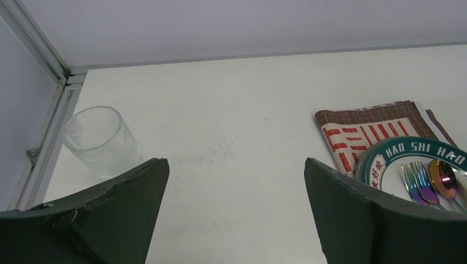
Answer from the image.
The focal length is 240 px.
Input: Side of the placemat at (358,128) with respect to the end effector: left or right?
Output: Right.
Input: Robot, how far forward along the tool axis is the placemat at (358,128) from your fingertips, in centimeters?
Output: Around 18.8 centimetres.
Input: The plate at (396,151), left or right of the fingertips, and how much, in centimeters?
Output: Right by 24.3 centimetres.
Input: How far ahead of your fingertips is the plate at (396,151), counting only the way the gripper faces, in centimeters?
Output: Around 12.9 centimetres.
